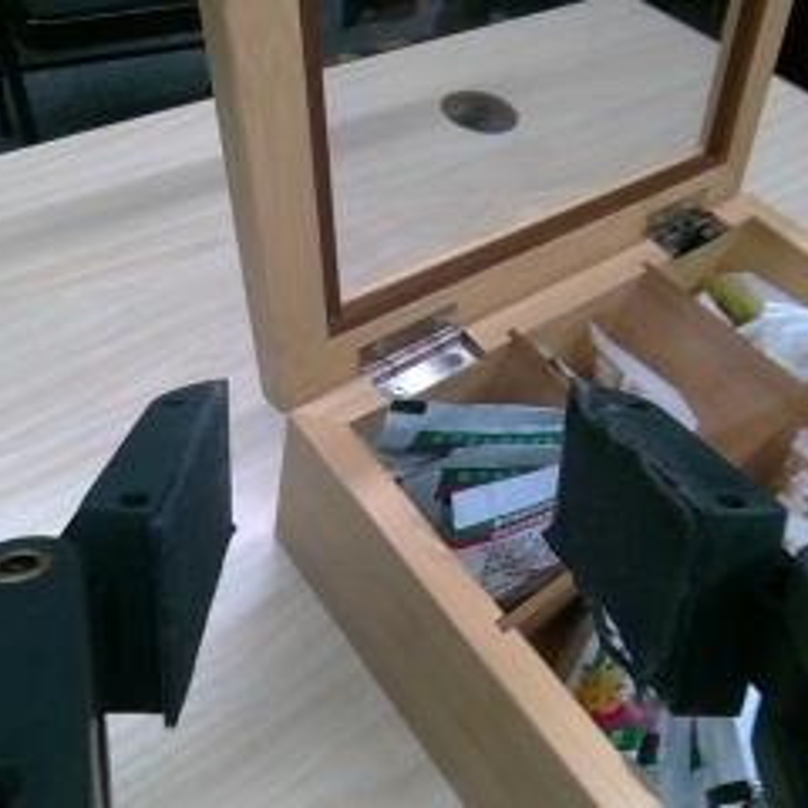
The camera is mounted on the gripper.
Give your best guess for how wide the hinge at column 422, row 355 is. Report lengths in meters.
About 0.019m across.
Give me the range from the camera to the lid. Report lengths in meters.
Looks like 0.220m.
